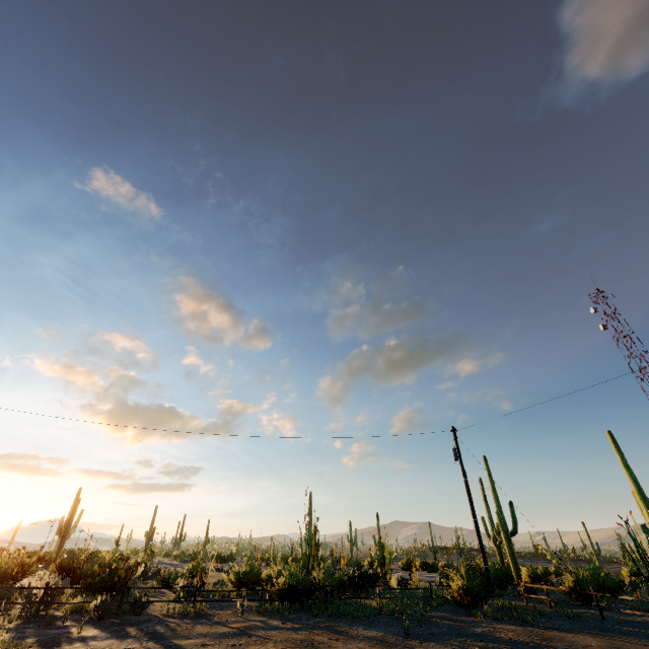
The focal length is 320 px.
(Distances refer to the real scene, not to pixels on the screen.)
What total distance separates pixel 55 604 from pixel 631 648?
770 inches

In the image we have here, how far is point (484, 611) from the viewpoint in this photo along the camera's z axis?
1311cm

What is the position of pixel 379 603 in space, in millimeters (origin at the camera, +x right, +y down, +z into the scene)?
(2497, 12625, 14664)

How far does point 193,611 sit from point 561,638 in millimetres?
12733

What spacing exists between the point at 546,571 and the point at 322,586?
54.8 meters

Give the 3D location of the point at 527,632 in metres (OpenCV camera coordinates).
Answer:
(6.61, 10.00, 10.55)

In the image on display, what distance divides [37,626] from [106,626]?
208cm

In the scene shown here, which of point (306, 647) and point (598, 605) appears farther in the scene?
point (598, 605)

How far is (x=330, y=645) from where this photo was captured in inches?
344

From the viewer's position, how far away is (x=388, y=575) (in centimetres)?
2600

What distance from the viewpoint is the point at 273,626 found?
10867 millimetres

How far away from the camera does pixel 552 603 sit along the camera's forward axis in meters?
16.4

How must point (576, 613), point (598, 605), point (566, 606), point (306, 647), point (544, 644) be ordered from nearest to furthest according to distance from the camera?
point (306, 647) < point (544, 644) < point (598, 605) < point (576, 613) < point (566, 606)

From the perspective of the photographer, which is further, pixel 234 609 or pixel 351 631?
pixel 234 609

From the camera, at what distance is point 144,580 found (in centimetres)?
2452

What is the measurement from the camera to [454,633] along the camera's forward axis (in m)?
10.4

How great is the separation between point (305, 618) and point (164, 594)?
10584mm

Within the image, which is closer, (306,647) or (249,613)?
(306,647)

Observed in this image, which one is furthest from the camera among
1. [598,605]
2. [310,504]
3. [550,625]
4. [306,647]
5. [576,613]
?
[310,504]

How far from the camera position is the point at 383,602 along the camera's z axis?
14984 mm

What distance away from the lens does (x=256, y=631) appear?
1006 centimetres

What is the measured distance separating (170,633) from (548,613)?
1417cm

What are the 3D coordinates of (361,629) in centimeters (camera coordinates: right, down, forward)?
(118, 975, 1038)
